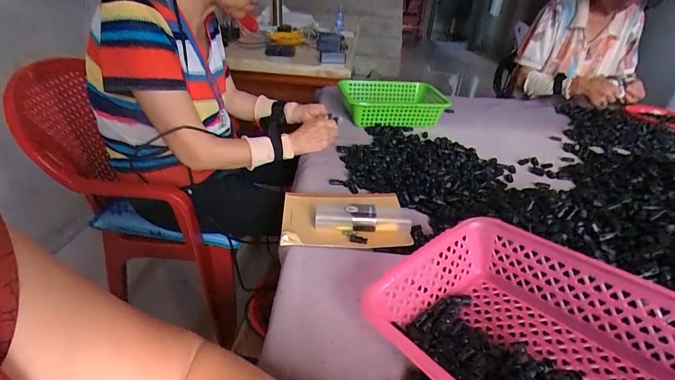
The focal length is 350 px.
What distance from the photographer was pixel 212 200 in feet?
2.580

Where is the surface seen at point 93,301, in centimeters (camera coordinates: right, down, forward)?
(-17.4, 8.0, 25.1)

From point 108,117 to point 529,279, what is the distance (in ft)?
2.608

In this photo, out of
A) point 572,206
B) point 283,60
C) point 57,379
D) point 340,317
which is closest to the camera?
point 57,379

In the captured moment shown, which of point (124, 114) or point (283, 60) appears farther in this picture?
point (283, 60)

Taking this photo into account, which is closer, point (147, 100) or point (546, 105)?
point (147, 100)

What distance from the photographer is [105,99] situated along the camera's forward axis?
27.20 inches

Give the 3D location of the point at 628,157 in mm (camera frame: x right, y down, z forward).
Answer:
(664, -74, 802)

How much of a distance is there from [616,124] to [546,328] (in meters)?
0.937

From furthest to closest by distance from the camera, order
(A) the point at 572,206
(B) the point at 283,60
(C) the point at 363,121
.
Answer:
(B) the point at 283,60 > (C) the point at 363,121 > (A) the point at 572,206

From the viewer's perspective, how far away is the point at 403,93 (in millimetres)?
1103

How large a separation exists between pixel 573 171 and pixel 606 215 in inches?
14.20

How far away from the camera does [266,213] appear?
821mm

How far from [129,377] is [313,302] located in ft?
0.723

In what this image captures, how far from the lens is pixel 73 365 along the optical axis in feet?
0.742

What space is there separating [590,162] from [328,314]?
781 mm

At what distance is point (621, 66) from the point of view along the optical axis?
1248mm

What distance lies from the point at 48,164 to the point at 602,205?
0.959 m

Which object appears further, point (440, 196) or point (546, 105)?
point (546, 105)

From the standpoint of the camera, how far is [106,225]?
79.4 cm

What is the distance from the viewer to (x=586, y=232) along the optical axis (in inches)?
19.25

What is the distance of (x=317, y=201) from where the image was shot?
0.647m

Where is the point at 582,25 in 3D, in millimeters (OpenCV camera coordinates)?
(814, -549, 1170)
